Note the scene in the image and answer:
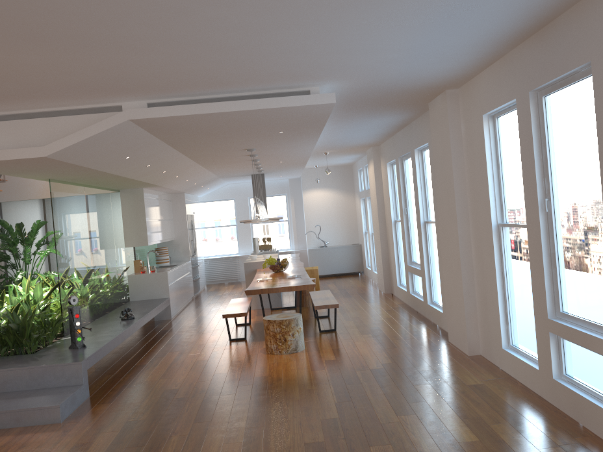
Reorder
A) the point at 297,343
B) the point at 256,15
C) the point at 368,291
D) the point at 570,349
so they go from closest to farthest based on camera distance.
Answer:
the point at 256,15 → the point at 570,349 → the point at 297,343 → the point at 368,291

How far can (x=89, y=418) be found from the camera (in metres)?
4.94

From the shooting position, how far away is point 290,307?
32.3 feet

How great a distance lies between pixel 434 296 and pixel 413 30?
4.78m

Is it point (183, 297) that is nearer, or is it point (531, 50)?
point (531, 50)

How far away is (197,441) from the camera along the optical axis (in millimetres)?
4197

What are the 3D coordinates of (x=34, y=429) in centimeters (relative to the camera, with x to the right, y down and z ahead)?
(-221, 168, 478)

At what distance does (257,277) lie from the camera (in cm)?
857

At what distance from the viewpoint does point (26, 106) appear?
4927 millimetres

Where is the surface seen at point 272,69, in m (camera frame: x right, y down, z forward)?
(-0.22, -1.20, 4.41)

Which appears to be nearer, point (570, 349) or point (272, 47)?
point (272, 47)

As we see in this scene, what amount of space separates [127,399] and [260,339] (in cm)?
243

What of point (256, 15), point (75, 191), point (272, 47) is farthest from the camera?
point (75, 191)

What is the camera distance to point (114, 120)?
195 inches

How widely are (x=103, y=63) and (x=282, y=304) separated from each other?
7.01 m

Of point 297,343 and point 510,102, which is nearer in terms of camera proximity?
point 510,102

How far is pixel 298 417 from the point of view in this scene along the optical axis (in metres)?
4.51

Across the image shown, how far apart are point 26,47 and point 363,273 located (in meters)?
11.5

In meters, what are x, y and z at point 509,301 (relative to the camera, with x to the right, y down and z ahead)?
(1.87, 0.67, 5.19)

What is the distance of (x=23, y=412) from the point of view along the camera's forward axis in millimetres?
4878

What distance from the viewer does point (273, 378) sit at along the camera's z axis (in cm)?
568

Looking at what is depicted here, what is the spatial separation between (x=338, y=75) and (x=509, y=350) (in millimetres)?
2851

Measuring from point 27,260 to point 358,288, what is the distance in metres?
6.09
